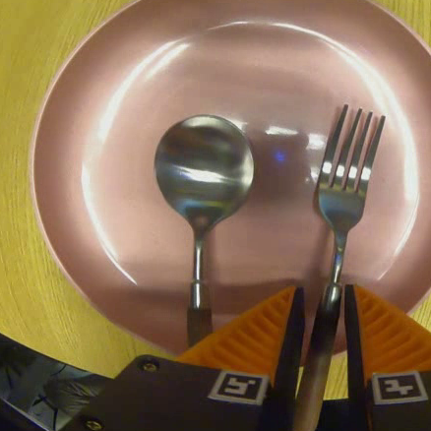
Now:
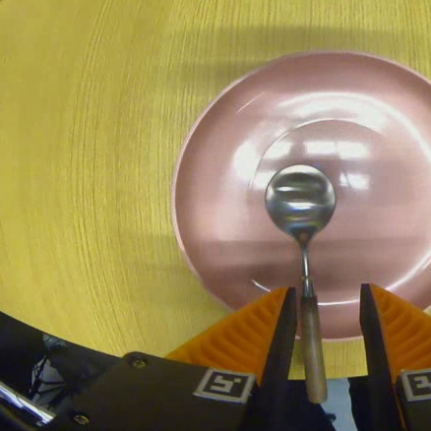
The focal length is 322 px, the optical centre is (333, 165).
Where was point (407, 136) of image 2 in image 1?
[379, 102]
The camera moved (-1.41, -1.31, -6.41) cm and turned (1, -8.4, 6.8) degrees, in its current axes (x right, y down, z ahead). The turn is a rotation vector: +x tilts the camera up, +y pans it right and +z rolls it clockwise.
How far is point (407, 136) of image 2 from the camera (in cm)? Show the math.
Same point in image 1: (379, 102)
Lens distortion: too large to triangulate
Estimated depth ≈ 21.8 cm
